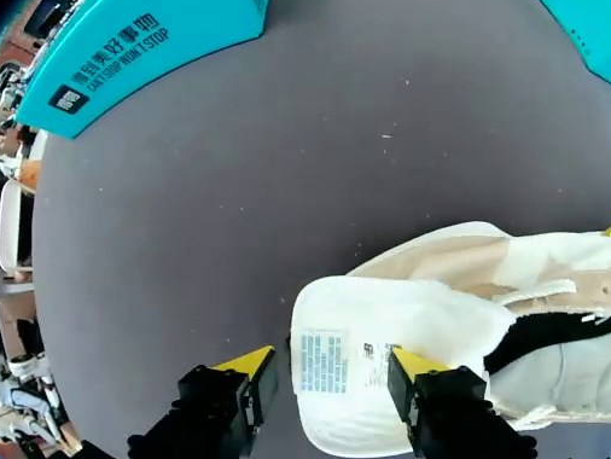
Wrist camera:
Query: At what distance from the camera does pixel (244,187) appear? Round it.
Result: 0.19 m.
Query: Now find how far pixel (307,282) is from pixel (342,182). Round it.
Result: 0.07 m.
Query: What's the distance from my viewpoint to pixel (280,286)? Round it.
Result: 0.17 m.
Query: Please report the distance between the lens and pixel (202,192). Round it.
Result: 0.19 m.
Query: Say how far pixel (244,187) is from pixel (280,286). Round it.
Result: 0.08 m.
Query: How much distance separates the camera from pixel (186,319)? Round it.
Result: 0.19 m.
